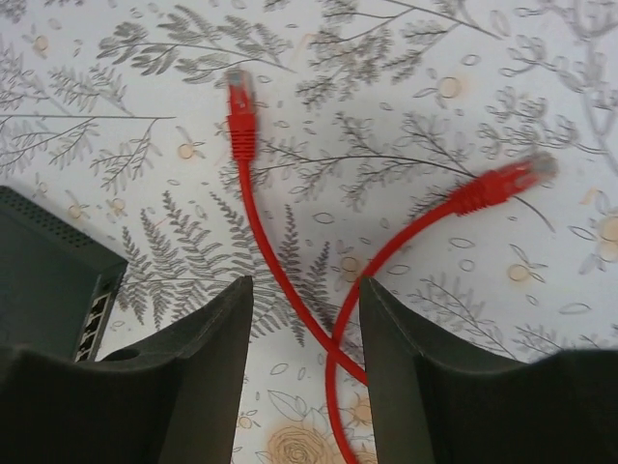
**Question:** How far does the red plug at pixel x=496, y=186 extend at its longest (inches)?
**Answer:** Looks like 1.8 inches.

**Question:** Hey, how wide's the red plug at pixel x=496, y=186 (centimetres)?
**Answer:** 1.3 centimetres wide.

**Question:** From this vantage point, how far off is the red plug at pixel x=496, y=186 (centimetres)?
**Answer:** That's 15.9 centimetres.

